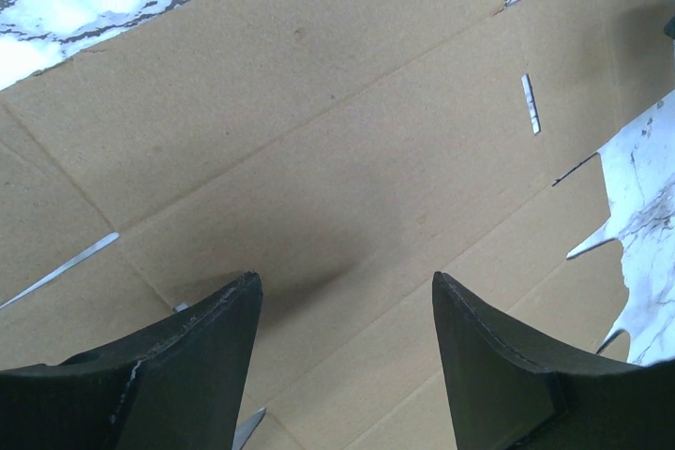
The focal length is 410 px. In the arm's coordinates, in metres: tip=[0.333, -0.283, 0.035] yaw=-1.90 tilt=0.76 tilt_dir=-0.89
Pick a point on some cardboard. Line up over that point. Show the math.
Cardboard: at (295, 141)
Going straight down, the gripper lands at: (324, 265)
Gap right in the picture ~ -0.010 m
Gap up in the picture ~ 0.049 m
Picture right, in the arm's axes = (cos(yaw), sin(yaw)) = (cos(-1.90), sin(-1.90)) = (-0.323, -0.946)
Picture up, in the arm's axes = (-sin(yaw), cos(yaw)) = (0.946, -0.323)
Move = gap right * picture right + gap up * picture up = -0.010 * (-0.323, -0.946) + 0.049 * (0.946, -0.323) = (0.050, -0.006) m
Goal = tip + move = (0.333, -0.283) + (0.050, -0.006) = (0.383, -0.289) m
Distance to move = sqrt(0.050**2 + (-0.006)**2) = 0.050 m
Lined up before the move (within 0.02 m)? 0.050 >= 0.02, so no
